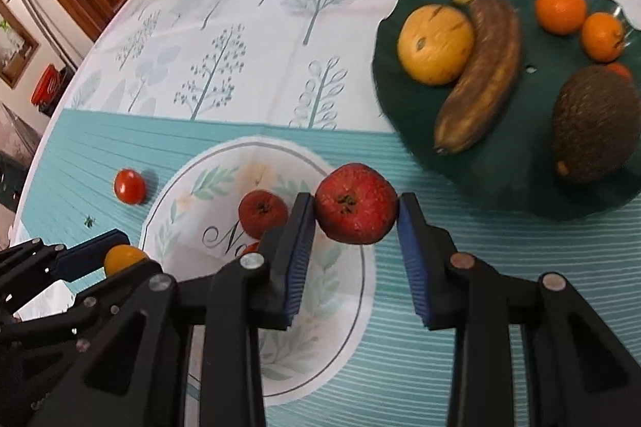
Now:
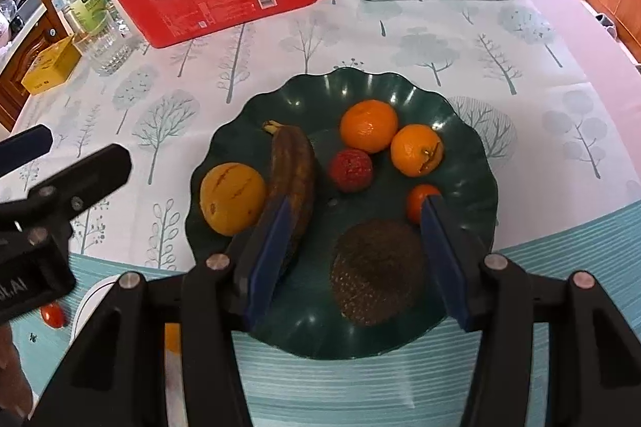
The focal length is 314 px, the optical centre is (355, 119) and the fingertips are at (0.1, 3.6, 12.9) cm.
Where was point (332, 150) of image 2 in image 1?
[523, 27]
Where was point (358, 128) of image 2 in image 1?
[555, 6]
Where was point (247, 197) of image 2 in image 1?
[462, 35]
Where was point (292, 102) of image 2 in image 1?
out of view
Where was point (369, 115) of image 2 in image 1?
out of view
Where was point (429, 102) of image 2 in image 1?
[605, 4]
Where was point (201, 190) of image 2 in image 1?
[404, 28]
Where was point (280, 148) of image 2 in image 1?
[487, 5]
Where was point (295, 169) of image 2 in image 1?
[509, 20]
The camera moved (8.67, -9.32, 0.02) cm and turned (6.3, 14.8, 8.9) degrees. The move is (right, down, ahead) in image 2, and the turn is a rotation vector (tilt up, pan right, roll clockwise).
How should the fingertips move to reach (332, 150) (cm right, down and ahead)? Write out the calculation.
Same point in image 1: (523, 27)
Lens distortion: too large to triangulate
Estimated depth ≈ 26.5 cm
Right of the camera = (x - centre x) · depth / focal length = (332 - 355) · 26.5 / 314 = -1.9 cm
Down from the camera = (y - centre y) · depth / focal length = (150 - 119) · 26.5 / 314 = 2.6 cm
From the fingertips = (right, down, depth) - fingertips = (-1.9, 2.6, 26.5) - (0.1, 3.6, 12.9) = (-2.0, -1.0, 13.6) cm
Between the fingers? no
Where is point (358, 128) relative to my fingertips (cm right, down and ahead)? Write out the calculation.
Same point in image 1: (555, 6)
Lens distortion: too large to triangulate
Estimated depth ≈ 24.3 cm
Right of the camera = (x - centre x) · depth / focal length = (358 - 355) · 24.3 / 314 = 0.2 cm
Down from the camera = (y - centre y) · depth / focal length = (128 - 119) · 24.3 / 314 = 0.7 cm
From the fingertips = (right, down, depth) - fingertips = (0.2, 0.7, 24.3) - (0.1, 3.6, 12.9) = (0.1, -2.9, 11.4) cm
Between the fingers? no
